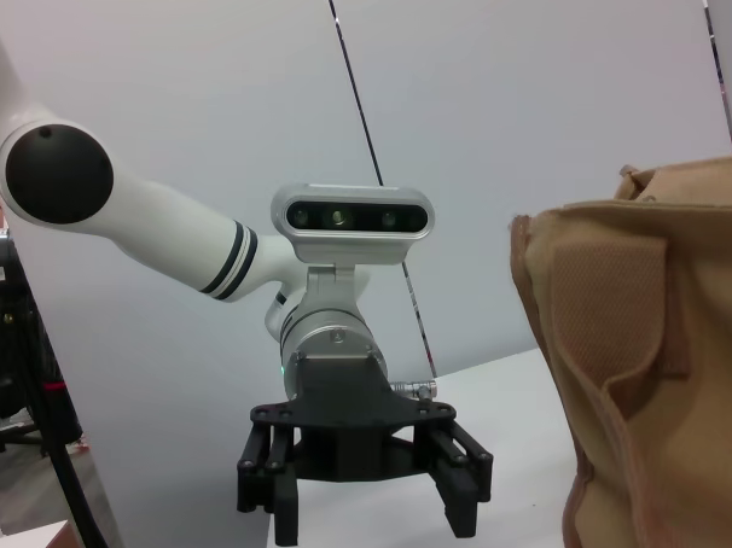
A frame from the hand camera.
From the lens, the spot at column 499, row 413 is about 68.8 cm away.
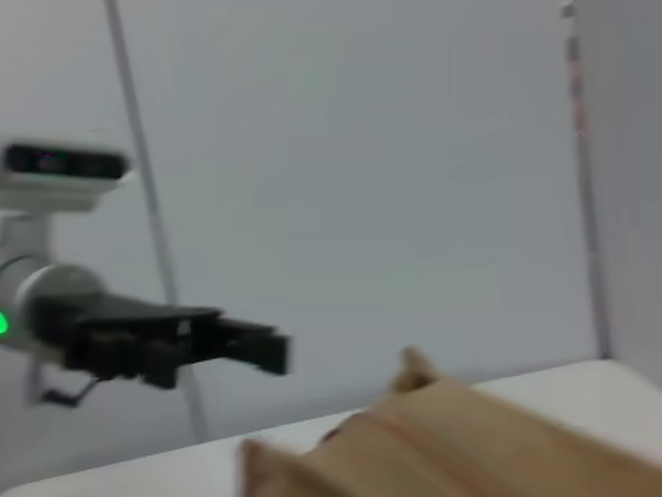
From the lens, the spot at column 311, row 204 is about 86.3 cm away.
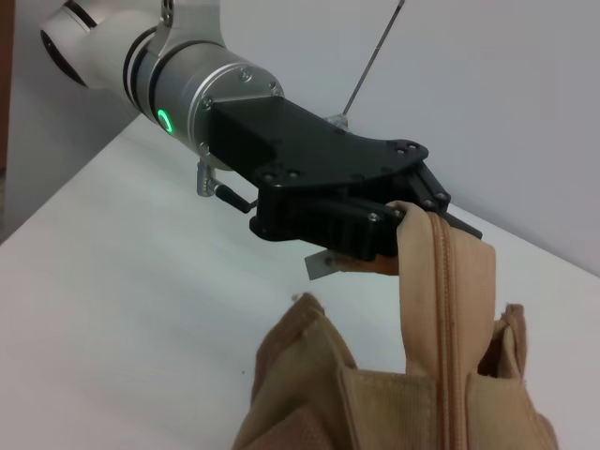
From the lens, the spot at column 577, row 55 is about 59.2 cm away.
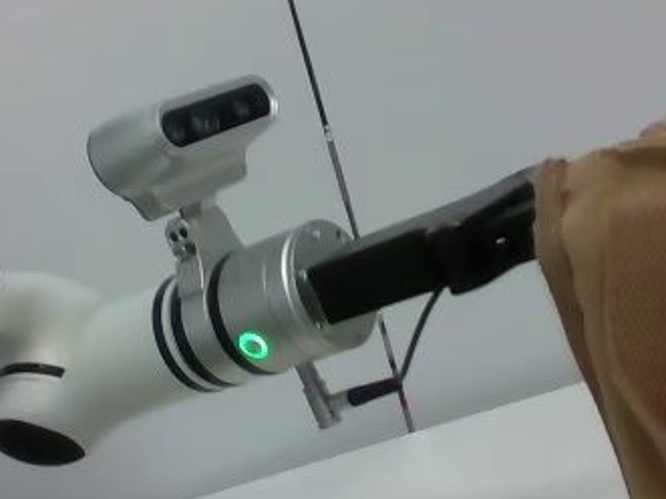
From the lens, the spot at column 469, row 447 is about 78.2 cm away.
